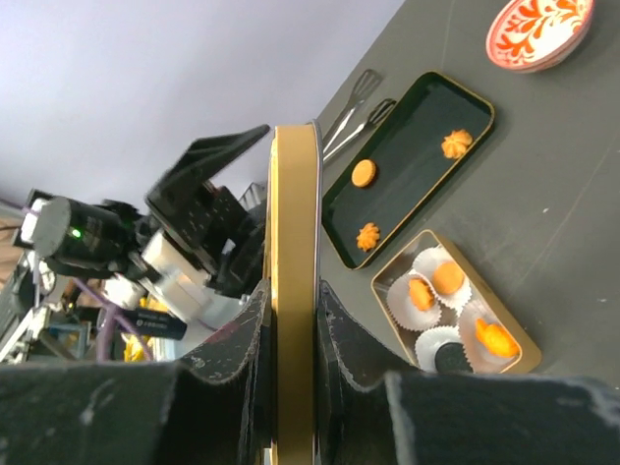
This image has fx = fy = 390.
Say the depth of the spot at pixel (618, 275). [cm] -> 37.0cm.
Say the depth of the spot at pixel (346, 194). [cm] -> 70.1cm.
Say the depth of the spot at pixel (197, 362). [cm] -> 7.2cm.
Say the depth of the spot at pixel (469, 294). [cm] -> 45.7cm.
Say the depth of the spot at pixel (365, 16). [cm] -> 77.6cm.
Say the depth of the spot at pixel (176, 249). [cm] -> 32.5cm.
